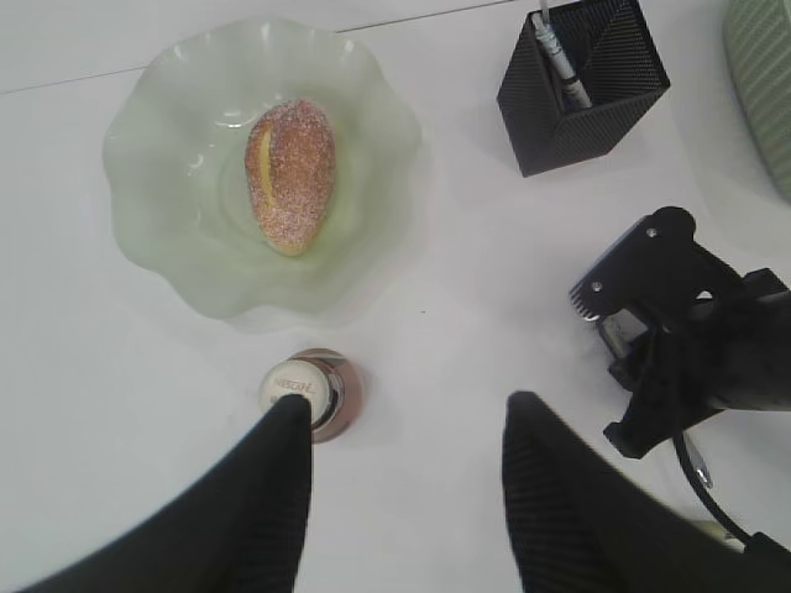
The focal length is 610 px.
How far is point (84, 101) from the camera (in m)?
0.491
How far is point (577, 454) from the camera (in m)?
0.092
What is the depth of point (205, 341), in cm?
45.4
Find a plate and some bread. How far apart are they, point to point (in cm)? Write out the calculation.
Plate: pixel (150, 148), depth ≈ 44.2 cm
Bread: pixel (293, 173), depth ≈ 41.0 cm
Offset across the image ≈ 11.1 cm
Depth offset = 44.2 - 41.0 = 3.2 cm
Total distance = sqrt(offset across the image^2 + depth offset^2) = sqrt(11.1^2 + 3.2^2) = 11.6 cm
